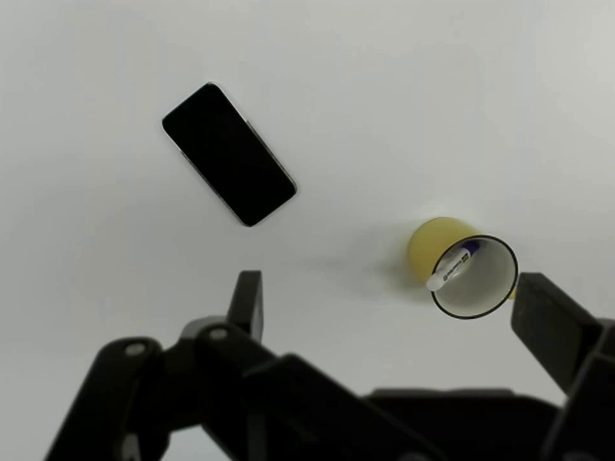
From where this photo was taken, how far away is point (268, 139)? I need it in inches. 19.7 in.
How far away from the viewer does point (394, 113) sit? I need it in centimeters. 51.0 cm.
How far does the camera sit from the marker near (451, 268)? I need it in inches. 19.0 in.
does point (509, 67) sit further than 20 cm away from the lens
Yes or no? Yes.
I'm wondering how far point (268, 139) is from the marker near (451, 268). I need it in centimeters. 23.3 cm.
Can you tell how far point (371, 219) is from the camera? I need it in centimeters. 54.6 cm.
